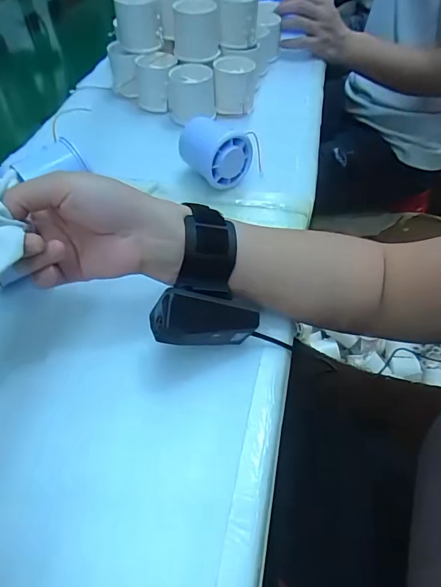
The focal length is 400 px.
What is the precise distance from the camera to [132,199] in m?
0.25

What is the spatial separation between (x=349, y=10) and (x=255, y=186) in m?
1.53

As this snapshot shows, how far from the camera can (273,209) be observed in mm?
395

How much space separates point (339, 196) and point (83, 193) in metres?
0.72

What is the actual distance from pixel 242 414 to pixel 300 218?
0.21 meters

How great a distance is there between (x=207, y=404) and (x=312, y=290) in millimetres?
113

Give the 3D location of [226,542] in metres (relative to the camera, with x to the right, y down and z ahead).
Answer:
(0.003, 0.136, 0.219)

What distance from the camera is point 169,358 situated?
0.936ft

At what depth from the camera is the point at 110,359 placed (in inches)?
11.31

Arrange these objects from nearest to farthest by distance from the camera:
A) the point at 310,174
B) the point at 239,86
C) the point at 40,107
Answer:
1. the point at 310,174
2. the point at 239,86
3. the point at 40,107

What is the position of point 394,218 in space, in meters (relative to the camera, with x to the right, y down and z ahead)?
(0.392, -0.169, 0.898)

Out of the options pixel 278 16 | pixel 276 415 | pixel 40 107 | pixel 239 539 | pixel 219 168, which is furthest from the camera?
pixel 40 107

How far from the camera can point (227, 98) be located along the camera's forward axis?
0.50 metres

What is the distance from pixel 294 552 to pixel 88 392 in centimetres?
35.8

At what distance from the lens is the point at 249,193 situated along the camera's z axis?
0.41m

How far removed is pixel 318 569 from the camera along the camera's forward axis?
45.8cm

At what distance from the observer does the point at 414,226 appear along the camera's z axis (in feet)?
2.83

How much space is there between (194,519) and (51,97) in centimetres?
134.6

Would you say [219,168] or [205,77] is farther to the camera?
[205,77]

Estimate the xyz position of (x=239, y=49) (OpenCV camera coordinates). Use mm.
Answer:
(25, -310, 512)

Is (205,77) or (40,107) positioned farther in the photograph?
(40,107)

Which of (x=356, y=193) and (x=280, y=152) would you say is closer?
(x=280, y=152)

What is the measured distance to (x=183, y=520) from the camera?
0.23 m
